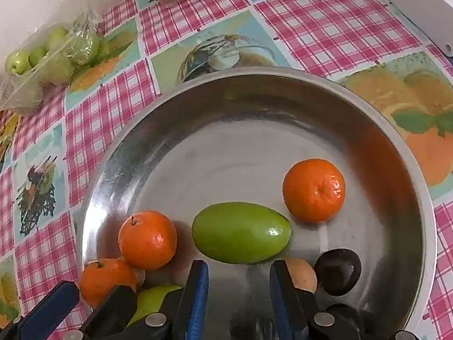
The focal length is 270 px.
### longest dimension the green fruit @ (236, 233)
around 5.8 cm

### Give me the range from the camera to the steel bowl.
around 20.0 cm

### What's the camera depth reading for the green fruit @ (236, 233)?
around 14.9 cm

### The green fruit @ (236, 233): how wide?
around 3.5 cm

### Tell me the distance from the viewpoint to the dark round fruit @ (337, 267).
around 14.1 cm

